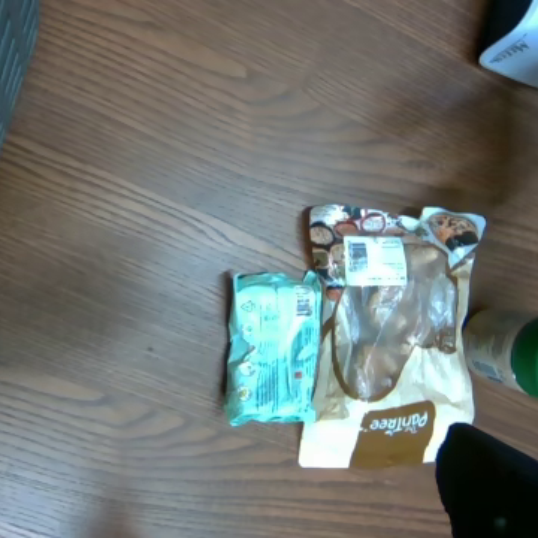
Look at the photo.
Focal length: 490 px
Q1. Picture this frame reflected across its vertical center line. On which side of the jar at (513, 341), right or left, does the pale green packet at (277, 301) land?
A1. Right

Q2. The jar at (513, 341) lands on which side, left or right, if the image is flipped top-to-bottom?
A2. Right

